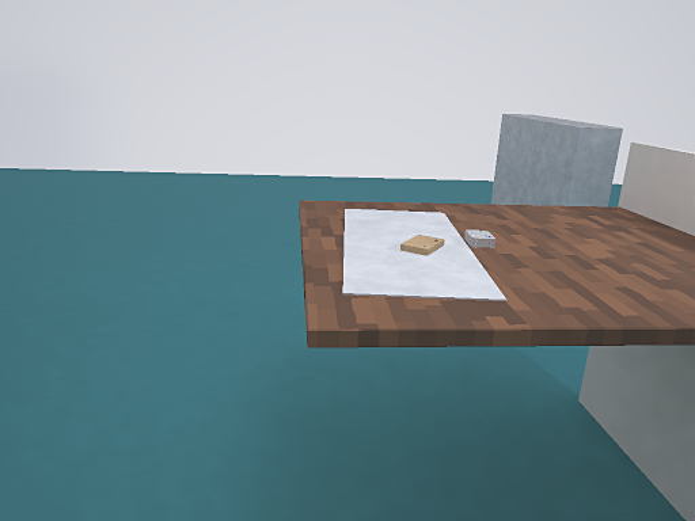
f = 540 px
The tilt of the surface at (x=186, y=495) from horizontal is 0°.
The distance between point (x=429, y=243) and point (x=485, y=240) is 0.121 m.
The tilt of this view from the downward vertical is 72°.
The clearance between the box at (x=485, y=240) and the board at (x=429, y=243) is 0.054 m.
